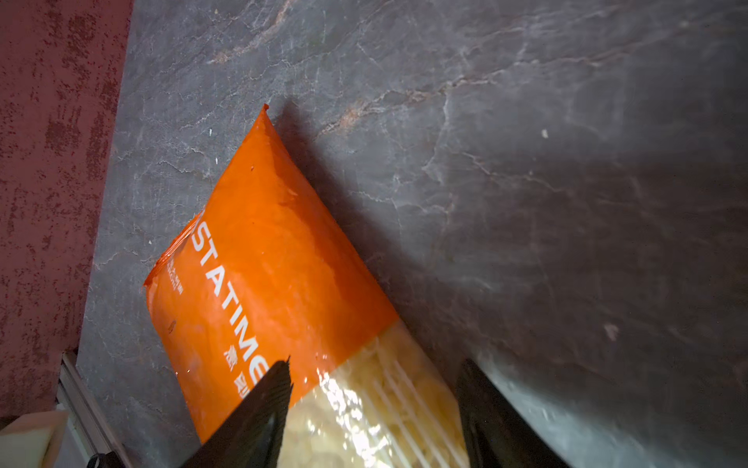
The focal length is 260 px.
1. If I'm looking through this camera, how far away is the bag @ (259, 259)? A rough figure will do.
137 mm
2. State whether the bag @ (259, 259) appears left or right of the gripper.
left
